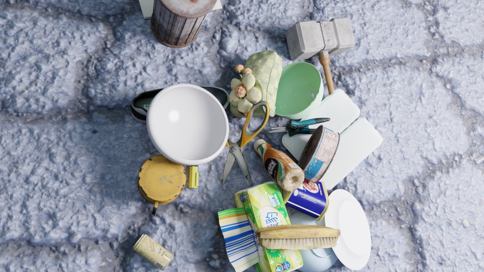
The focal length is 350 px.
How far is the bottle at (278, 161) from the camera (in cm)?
79.5
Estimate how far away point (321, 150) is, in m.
0.78
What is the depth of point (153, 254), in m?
0.71
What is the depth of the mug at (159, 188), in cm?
74.2
